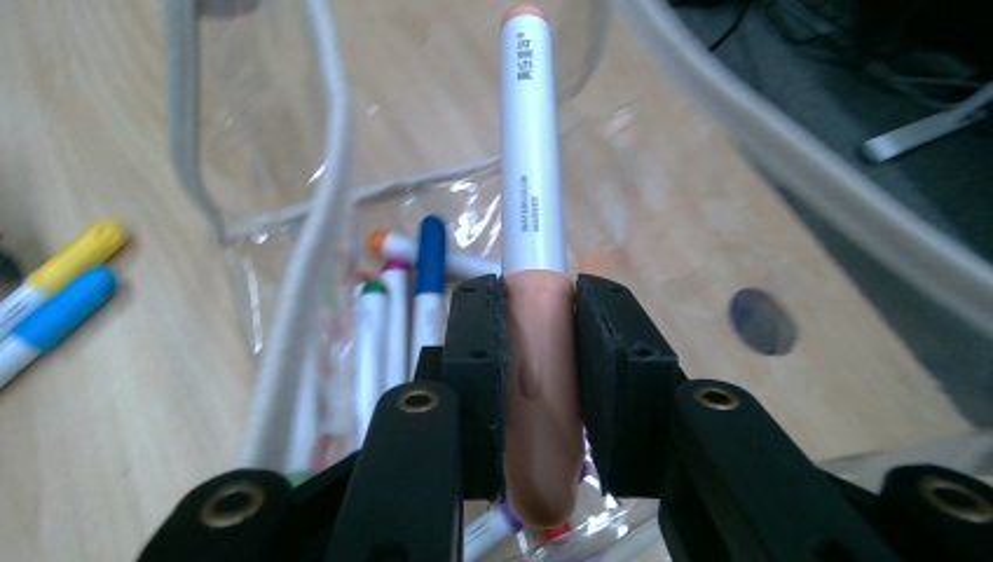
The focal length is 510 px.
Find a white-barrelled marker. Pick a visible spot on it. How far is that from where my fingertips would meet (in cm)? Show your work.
Where the fingertips would meet: pixel (536, 311), depth: about 11.2 cm
White-barrelled marker: pixel (532, 190), depth: about 11.3 cm
Forward = object depth - fingertip depth = 11.3 - 11.2 = 0.1 cm
Right of the fingertips: about -0.1 cm
Down from the fingertips: about -2.7 cm
Total distance = sqrt(forward^2 + right^2 + down^2) = sqrt(0.1^2 + (-0.1)^2 + (-2.7)^2) = 2.7 cm
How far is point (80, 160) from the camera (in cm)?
29.3
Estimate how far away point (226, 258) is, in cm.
28.5
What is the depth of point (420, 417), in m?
0.064
